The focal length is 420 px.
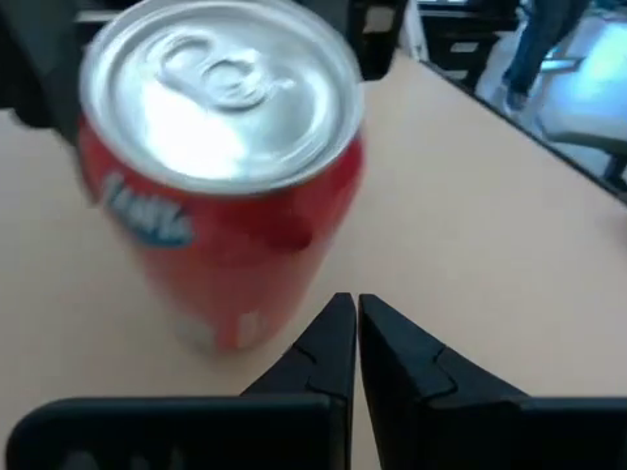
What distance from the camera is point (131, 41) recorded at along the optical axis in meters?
0.112

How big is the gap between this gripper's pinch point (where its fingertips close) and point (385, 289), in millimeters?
118

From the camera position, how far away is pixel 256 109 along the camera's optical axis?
0.115 meters

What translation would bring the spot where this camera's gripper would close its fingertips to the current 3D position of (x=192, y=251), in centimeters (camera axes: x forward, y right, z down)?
(0.4, -4.3, -1.6)

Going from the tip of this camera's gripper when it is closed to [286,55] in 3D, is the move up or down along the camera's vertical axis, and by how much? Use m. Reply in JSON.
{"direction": "up", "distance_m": 0.072}

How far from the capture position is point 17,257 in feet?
0.667

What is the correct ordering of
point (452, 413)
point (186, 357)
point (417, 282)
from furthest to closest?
point (417, 282) → point (186, 357) → point (452, 413)

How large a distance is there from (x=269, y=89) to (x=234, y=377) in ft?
0.387

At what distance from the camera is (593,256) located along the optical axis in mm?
273

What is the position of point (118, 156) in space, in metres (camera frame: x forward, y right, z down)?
(0.103, -0.048, -0.019)

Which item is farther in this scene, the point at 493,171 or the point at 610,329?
the point at 493,171

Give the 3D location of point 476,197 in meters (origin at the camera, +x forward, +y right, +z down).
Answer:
(0.298, 0.115, -0.026)

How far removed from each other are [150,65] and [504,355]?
19.6 centimetres

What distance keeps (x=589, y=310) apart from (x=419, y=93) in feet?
0.871

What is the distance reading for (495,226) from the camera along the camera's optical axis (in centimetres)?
27.8

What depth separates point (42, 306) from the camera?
0.611ft

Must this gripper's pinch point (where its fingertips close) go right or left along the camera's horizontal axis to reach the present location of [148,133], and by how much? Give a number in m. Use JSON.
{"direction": "left", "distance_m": 0.052}

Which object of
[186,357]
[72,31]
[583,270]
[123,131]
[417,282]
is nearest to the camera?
[123,131]

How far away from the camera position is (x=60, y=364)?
0.168 metres

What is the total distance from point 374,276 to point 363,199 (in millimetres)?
67

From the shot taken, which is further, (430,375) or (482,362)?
(482,362)

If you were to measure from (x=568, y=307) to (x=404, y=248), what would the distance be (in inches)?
3.88

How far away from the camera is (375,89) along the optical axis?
41.1cm

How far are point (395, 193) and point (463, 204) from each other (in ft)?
0.157

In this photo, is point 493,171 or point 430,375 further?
point 493,171

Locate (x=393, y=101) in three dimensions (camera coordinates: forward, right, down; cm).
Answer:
(39.7, 7.5, -12.5)

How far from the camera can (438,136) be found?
14.09 inches
